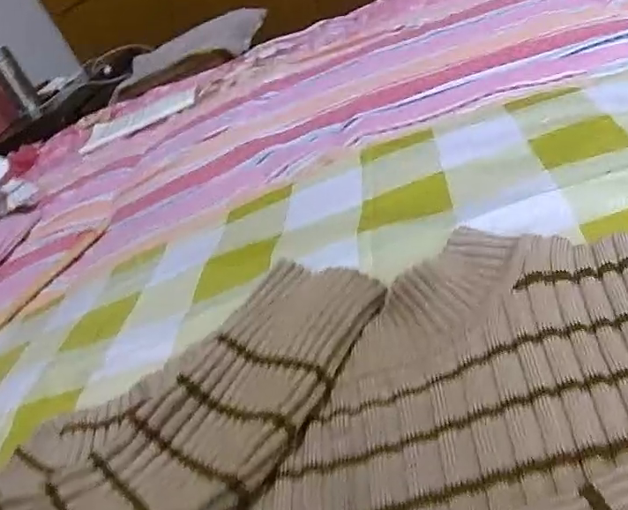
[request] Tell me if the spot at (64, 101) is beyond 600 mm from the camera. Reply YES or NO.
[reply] YES
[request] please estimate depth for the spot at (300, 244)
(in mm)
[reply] 402 mm
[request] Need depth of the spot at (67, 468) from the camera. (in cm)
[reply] 28.3 cm
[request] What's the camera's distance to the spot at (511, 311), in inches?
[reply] 9.9 in
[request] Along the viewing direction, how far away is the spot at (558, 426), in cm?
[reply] 19.7 cm
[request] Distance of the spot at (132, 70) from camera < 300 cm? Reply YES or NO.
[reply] YES
